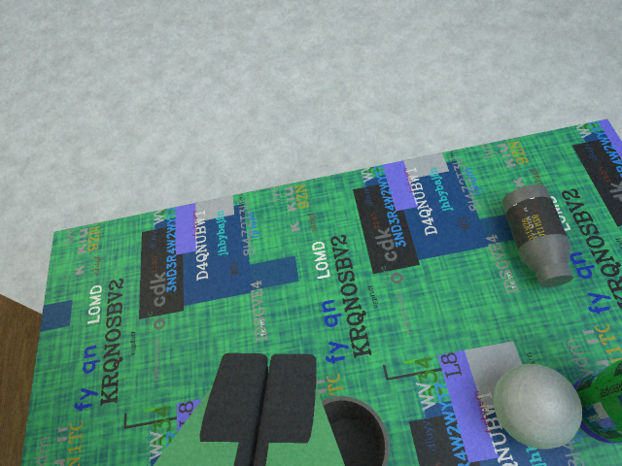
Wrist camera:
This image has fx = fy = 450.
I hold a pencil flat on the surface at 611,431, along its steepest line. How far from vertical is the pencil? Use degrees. 0
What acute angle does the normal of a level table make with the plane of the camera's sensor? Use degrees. 61
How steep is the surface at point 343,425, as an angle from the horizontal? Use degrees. 1
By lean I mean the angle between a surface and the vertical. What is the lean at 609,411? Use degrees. 0
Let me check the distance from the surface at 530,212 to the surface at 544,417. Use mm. 197
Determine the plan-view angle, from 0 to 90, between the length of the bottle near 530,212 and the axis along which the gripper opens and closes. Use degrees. 84
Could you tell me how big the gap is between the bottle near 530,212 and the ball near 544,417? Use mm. 83
